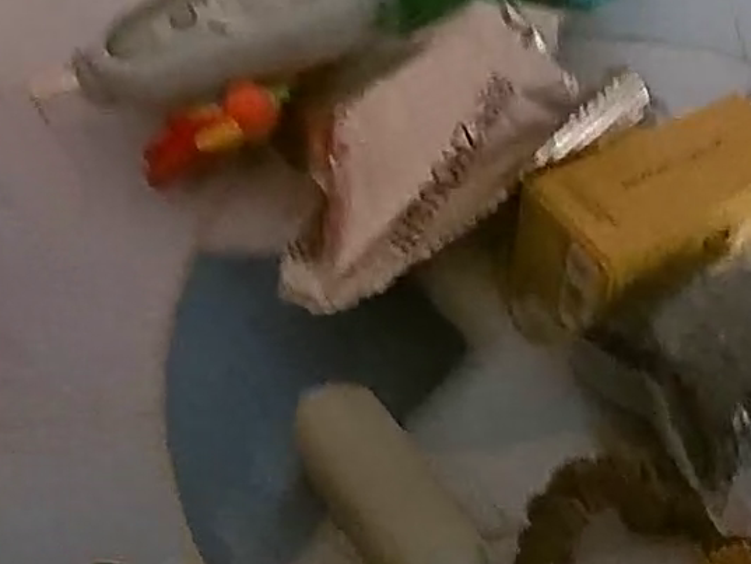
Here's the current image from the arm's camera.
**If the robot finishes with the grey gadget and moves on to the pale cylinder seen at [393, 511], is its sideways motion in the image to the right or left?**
right

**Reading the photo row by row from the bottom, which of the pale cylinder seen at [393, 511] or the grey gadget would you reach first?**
the pale cylinder

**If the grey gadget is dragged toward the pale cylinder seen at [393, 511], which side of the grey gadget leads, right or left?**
right

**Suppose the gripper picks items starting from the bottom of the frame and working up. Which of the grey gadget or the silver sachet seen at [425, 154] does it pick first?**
the silver sachet

